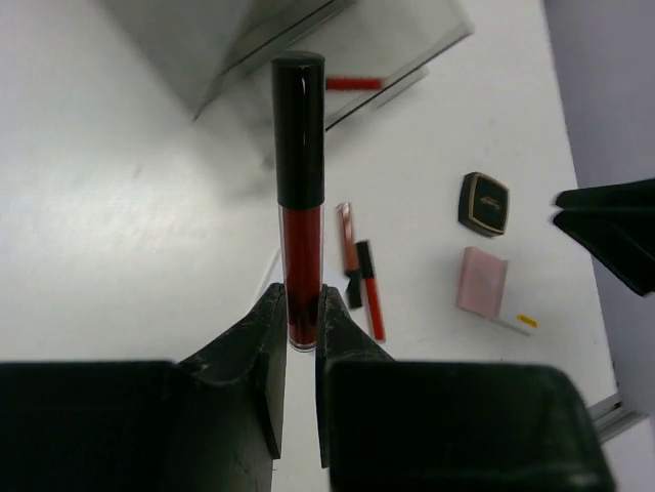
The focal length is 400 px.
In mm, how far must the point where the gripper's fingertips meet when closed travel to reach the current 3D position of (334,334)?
55

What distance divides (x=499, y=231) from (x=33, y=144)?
475 millimetres

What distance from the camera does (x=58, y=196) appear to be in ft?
0.977

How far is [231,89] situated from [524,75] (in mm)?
443

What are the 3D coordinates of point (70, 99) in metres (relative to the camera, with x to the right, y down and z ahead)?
(-0.194, -0.116, 0.308)

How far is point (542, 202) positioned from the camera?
22.06 inches

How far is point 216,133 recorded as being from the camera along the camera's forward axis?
35.8cm

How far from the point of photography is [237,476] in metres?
0.071

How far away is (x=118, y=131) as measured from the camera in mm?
322

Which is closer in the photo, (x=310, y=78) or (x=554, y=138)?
(x=310, y=78)

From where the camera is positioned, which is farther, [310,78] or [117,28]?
[117,28]

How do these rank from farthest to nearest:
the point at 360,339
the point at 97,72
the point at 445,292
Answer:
the point at 445,292
the point at 97,72
the point at 360,339

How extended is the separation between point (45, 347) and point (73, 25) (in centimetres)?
24.9

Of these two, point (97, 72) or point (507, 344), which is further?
point (507, 344)

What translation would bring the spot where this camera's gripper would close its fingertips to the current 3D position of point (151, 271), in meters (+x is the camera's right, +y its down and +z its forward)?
(-0.129, 0.000, 0.172)

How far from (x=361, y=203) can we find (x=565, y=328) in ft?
1.184

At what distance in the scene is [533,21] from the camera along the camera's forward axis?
1.972 feet

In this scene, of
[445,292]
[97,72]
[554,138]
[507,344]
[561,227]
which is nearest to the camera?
[561,227]

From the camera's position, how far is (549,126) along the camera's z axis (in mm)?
589

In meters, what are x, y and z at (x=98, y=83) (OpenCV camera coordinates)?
(-0.177, -0.133, 0.318)

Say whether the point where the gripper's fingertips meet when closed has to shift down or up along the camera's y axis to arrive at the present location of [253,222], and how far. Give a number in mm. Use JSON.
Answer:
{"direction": "up", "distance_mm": 41}

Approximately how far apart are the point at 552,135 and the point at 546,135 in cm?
1.5

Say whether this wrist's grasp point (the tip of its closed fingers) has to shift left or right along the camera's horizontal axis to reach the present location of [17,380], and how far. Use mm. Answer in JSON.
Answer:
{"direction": "left", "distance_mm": 20}

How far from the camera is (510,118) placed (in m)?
0.549

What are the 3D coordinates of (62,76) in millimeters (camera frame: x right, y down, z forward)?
(-199, -134, 308)

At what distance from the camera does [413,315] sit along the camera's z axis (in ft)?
1.427

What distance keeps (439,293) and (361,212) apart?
0.434ft
